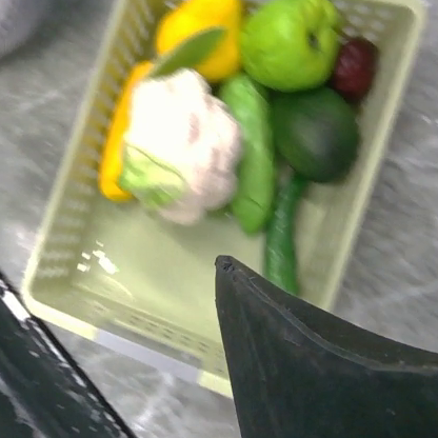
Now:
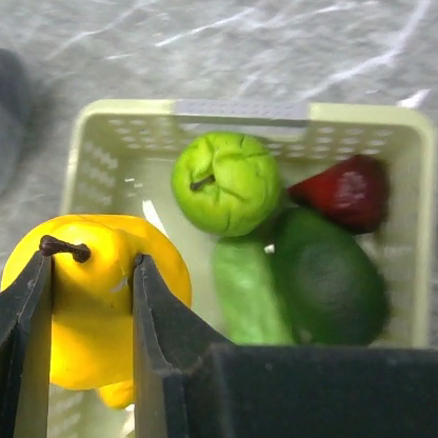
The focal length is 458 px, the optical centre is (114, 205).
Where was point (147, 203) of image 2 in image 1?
hidden
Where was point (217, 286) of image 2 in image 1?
hidden
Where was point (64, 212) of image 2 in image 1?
[106, 44]
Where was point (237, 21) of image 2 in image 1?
out of view
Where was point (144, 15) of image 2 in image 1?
out of view
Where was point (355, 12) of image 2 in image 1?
out of view
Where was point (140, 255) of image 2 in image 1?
moved
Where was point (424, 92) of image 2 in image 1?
[426, 2]
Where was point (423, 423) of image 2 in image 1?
on the gripper
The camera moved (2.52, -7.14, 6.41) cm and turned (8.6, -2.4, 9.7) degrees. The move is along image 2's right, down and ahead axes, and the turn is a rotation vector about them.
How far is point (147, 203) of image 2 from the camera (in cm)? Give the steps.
In image 1: hidden, so can't triangulate
Depth ≈ 36.6 cm
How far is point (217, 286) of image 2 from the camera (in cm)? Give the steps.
In image 1: hidden, so can't triangulate
Depth ≈ 30.7 cm
